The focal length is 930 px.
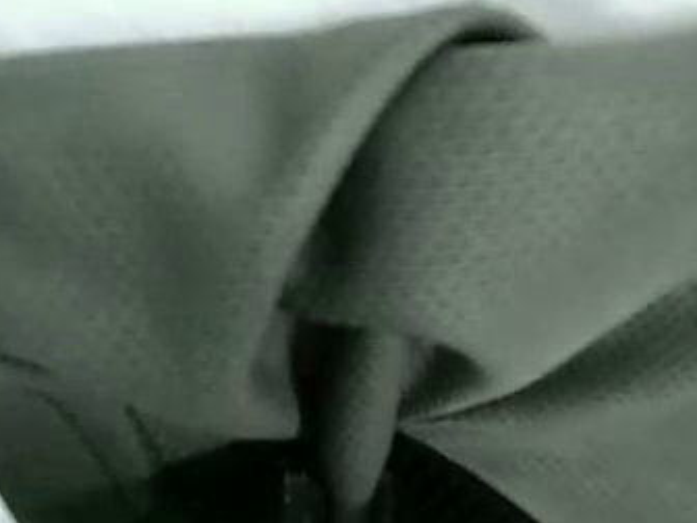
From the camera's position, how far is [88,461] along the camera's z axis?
0.11 metres

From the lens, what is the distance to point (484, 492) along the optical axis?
0.354 ft

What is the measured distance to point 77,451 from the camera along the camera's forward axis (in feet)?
0.37

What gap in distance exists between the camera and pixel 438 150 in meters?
0.09

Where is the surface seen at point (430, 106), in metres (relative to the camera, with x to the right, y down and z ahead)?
(0.008, -0.015, 0.091)

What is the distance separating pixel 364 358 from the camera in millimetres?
111

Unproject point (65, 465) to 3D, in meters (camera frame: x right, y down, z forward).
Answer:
(-0.034, 0.025, 0.114)

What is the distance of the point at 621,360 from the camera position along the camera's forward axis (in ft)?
0.39

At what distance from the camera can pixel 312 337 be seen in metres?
0.11

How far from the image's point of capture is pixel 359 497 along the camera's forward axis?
4.57 inches

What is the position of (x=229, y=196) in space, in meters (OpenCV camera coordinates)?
(-0.011, -0.006, 0.088)

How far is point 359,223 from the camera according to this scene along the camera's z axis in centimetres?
9.5
